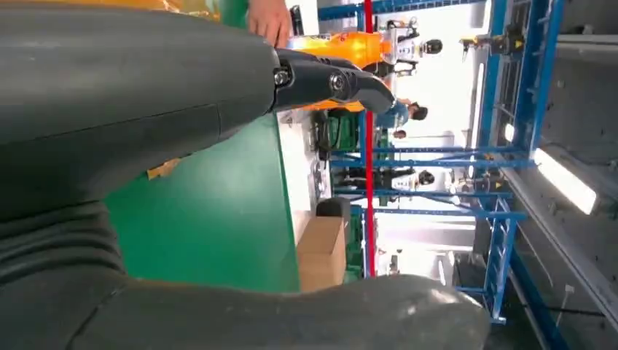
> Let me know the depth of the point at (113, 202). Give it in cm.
~34.9 cm
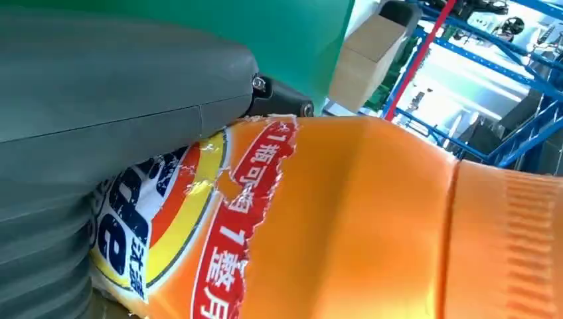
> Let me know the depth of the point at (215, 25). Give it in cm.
~34.9 cm
